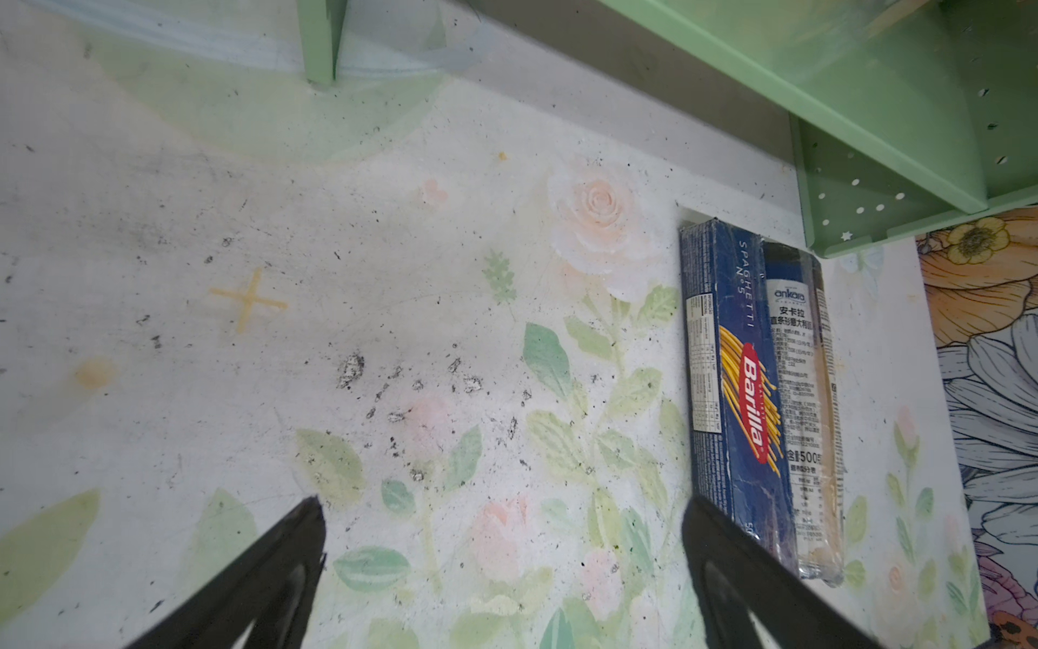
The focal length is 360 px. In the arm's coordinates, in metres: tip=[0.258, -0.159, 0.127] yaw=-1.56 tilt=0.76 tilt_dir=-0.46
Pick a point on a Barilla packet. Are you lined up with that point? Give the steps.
Barilla packet: pixel (740, 469)
Where the gripper would land, going straight down: (426, 453)
Offset right in the picture: about 0.214 m
Offset up in the picture: about -0.020 m
Picture right, in the arm's axes = (cos(yaw), sin(yaw)) = (cos(-1.56), sin(-1.56)) = (0.011, -1.000)
Picture up, in the arm's axes = (-sin(yaw), cos(yaw)) = (1.000, 0.011)
Move = offset right * picture right + offset up * picture up = 0.214 * (0.011, -1.000) + (-0.020) * (1.000, 0.011) = (-0.018, -0.214) m
Goal = tip + move = (0.258, -0.159) + (-0.018, -0.214) = (0.240, -0.373) m
Length of the move = sqrt((-0.018)^2 + (-0.214)^2) = 0.215 m
Lined up (within 0.02 m)? 0.215 >= 0.02, so no
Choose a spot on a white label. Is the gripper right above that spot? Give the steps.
White label: pixel (704, 390)
Where the gripper would land, going straight down: (426, 453)
Offset right in the picture: about 0.202 m
Offset up in the picture: about 0.031 m
Picture right, in the arm's axes = (cos(yaw), sin(yaw)) = (cos(-1.56), sin(-1.56)) = (0.011, -1.000)
Picture up, in the arm's axes = (-sin(yaw), cos(yaw)) = (1.000, 0.011)
Move = offset right * picture right + offset up * picture up = 0.202 * (0.011, -1.000) + 0.031 * (1.000, 0.011) = (0.033, -0.202) m
Goal = tip + move = (0.258, -0.159) + (0.033, -0.202) = (0.291, -0.361) m
Length of the move = sqrt(0.033^2 + (-0.202)^2) = 0.205 m
Lined up (within 0.02 m)? 0.205 >= 0.02, so no
